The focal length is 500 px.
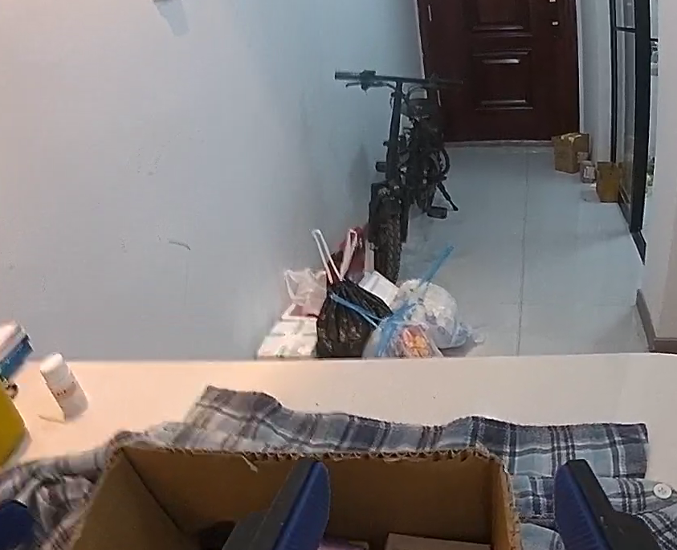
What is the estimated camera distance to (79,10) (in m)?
0.841

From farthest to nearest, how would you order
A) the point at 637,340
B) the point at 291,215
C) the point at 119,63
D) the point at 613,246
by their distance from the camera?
the point at 613,246 → the point at 291,215 → the point at 637,340 → the point at 119,63

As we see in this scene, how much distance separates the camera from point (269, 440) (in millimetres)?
358

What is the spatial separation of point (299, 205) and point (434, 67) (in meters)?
2.434

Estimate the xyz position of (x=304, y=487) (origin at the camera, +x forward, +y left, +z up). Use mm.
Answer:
(100, 9, -45)

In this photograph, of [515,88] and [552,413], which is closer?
[552,413]

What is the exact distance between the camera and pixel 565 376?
0.361 meters

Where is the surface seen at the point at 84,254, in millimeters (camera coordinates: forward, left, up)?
(936, 533, 58)

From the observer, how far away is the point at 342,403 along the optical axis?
390 millimetres

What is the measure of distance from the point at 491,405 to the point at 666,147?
1247mm

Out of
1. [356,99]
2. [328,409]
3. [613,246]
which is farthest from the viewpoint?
[356,99]

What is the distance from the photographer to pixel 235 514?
245 millimetres

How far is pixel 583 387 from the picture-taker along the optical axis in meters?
0.344

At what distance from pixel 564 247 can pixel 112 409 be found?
207.8 centimetres

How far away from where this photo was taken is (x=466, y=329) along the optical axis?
156.3 centimetres

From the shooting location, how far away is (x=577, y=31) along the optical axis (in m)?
3.101

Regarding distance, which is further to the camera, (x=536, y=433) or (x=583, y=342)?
(x=583, y=342)

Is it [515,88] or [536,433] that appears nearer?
[536,433]

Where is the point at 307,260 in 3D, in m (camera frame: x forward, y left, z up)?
(1.912, 0.119, 0.057)

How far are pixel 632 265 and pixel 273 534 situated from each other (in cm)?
215.8

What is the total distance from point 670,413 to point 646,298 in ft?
4.607

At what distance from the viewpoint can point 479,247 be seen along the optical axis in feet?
7.303

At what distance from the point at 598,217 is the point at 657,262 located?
1.060m
